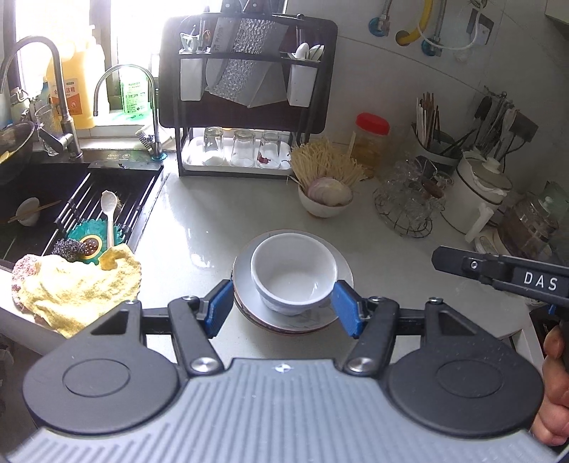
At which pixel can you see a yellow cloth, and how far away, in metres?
[76, 289], 0.339 metres

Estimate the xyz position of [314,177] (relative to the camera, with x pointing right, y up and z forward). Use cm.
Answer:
(6.1, 9.4, 53.7)

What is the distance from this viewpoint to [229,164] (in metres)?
0.639

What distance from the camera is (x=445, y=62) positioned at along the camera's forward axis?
1.801 feet

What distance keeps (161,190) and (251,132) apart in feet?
0.839

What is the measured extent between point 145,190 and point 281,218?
0.339 m

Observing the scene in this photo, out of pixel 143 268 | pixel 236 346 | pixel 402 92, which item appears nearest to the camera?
pixel 236 346

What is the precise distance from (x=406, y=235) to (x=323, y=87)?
0.409 metres

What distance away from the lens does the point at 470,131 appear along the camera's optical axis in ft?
2.124

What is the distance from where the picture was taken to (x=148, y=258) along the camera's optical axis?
0.433 meters

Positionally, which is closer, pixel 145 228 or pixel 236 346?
pixel 236 346

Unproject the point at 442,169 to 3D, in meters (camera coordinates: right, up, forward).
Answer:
(0.471, 0.163, 0.686)

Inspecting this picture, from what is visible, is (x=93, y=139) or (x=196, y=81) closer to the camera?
(x=196, y=81)

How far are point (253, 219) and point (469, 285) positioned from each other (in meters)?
0.531

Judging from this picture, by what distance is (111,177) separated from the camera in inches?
23.84

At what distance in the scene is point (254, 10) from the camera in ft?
1.184

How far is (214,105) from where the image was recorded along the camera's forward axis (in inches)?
21.57

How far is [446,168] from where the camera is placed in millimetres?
677

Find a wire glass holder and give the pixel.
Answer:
[403, 208]

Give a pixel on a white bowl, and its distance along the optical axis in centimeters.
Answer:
[293, 272], 41.2 centimeters

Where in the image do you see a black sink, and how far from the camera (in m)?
(71, 203), 0.507 m
